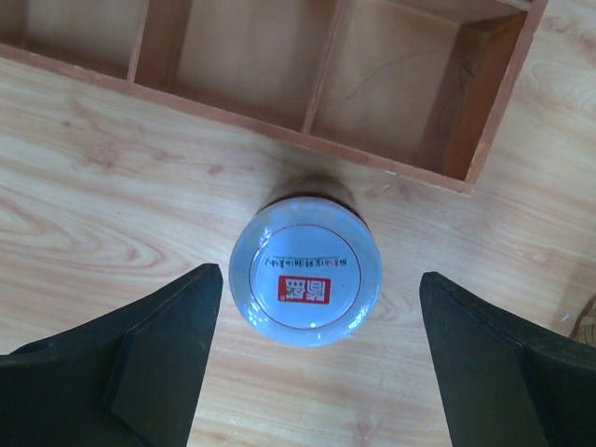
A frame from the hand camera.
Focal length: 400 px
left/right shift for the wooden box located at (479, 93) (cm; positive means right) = 8
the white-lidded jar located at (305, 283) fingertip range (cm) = 1
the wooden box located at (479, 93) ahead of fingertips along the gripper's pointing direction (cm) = 11
